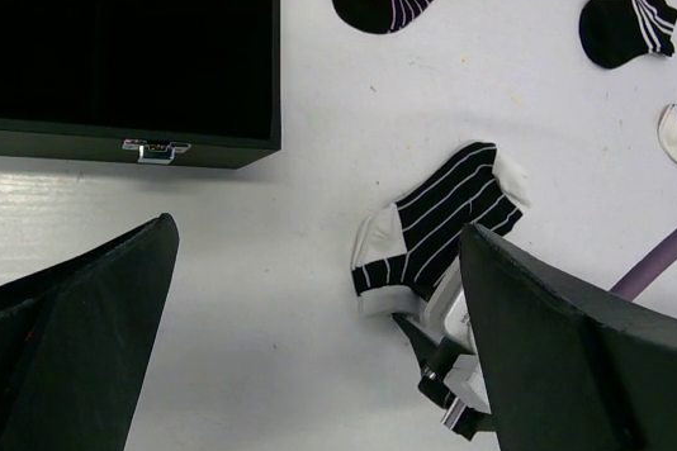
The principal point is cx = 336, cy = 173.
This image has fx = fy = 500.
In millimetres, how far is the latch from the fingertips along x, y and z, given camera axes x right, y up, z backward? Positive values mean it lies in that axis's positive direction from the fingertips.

-84, 27, -102

